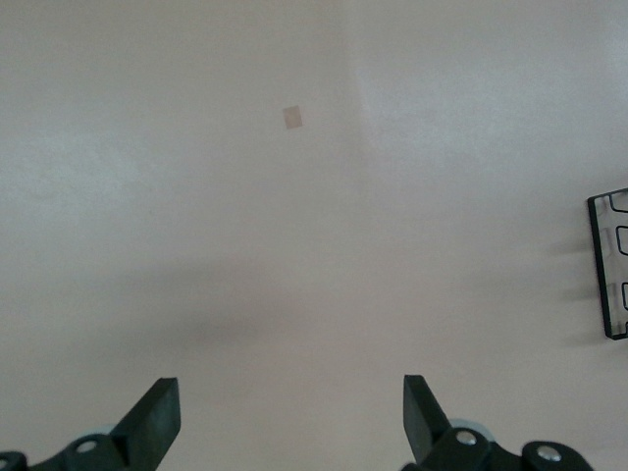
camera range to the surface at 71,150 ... 0.552m.
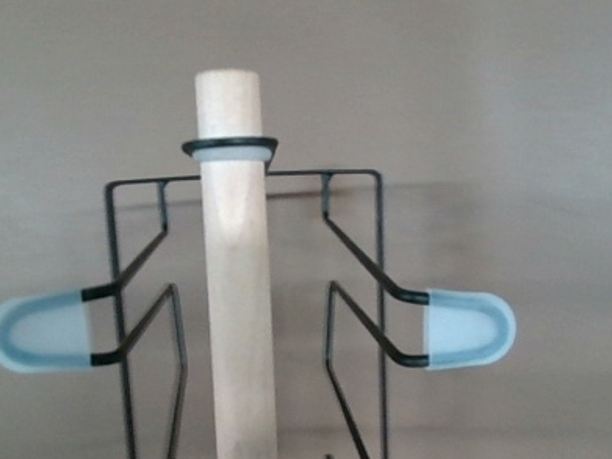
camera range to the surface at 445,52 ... 0.356m.
